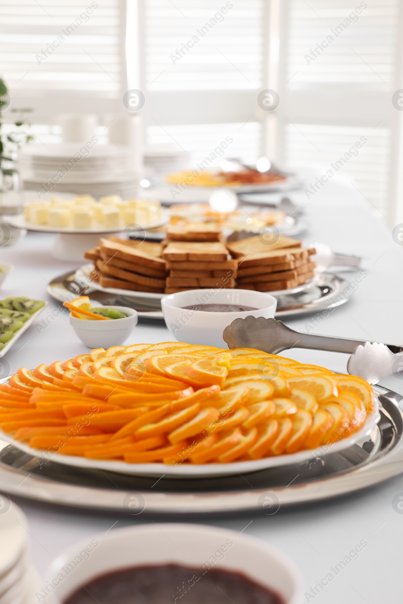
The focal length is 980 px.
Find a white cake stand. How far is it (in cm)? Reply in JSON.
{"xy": [78, 237], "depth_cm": 143.1}
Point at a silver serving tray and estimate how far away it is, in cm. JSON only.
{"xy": [150, 307], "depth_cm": 115.7}
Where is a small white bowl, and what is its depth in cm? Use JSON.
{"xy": [211, 320], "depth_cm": 102.3}
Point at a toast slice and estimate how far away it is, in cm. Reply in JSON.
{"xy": [260, 245], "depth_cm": 129.0}
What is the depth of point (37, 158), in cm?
168.6
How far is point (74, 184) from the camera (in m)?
1.688
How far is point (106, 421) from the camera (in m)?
0.814
